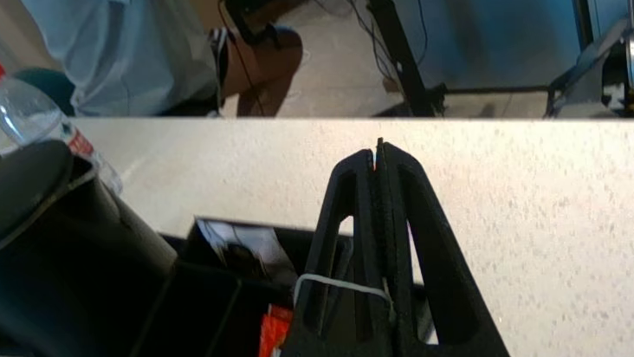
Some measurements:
> Guess how far the point at (476, 102) is from the lens.
180.5 cm.
> How far away does the point at (494, 9) sit from the point where this was shot?
161.5 cm.
> Tell me if the point at (14, 217) is nearer to the camera than 70 cm. (yes/no)
Yes.
